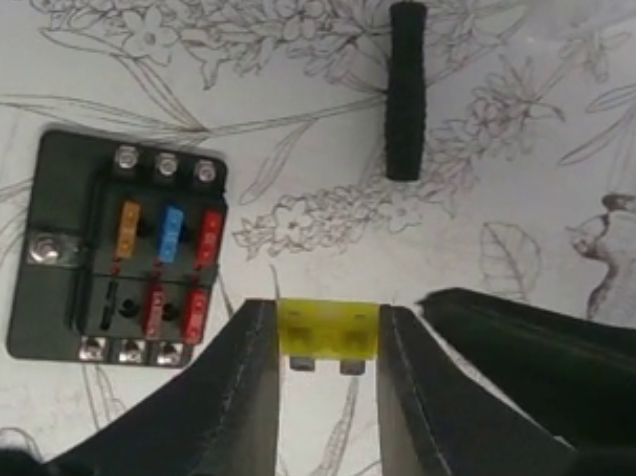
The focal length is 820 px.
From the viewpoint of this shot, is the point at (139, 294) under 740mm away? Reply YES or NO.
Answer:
YES
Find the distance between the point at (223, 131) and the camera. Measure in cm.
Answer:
32.3cm or so.
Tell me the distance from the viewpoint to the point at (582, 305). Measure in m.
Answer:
Approximately 0.419m.
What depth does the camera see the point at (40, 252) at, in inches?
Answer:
Approximately 11.8in.
